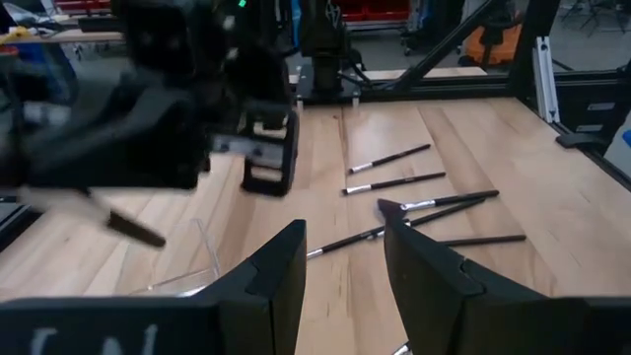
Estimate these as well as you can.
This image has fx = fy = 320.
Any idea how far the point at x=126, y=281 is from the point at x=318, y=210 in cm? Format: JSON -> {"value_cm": 21.2}
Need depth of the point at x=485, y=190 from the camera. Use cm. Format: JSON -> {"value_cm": 39.3}
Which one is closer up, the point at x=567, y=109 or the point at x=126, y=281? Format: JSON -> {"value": "point at x=126, y=281"}
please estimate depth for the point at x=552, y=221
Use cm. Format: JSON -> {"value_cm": 34.4}
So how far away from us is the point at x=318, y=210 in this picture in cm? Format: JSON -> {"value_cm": 38.2}
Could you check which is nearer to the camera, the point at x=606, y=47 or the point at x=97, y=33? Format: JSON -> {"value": "point at x=97, y=33"}
